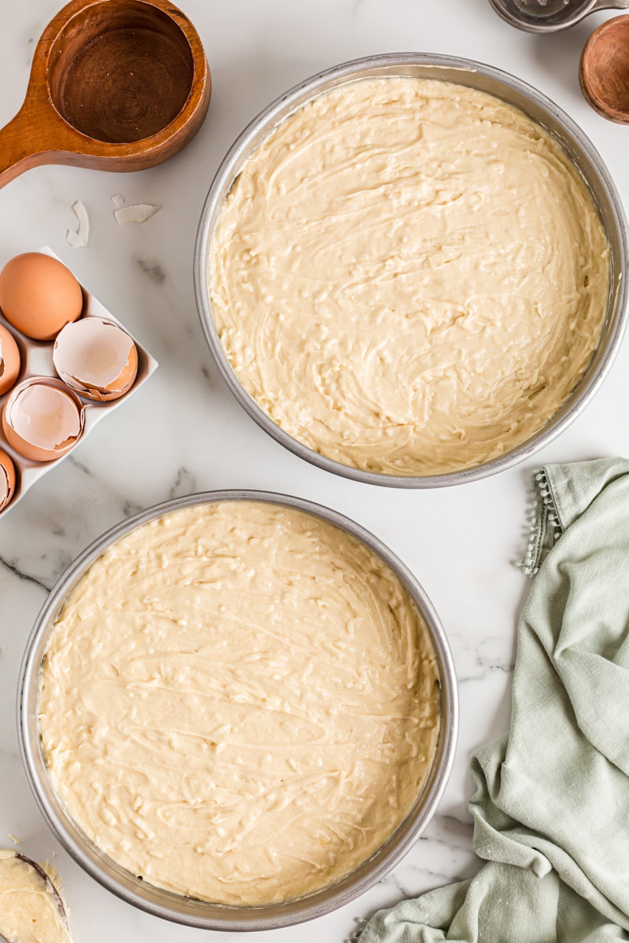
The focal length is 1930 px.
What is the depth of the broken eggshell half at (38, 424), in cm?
108.1
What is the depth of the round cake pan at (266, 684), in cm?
106.2
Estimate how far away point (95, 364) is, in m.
1.082
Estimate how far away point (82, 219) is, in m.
1.119
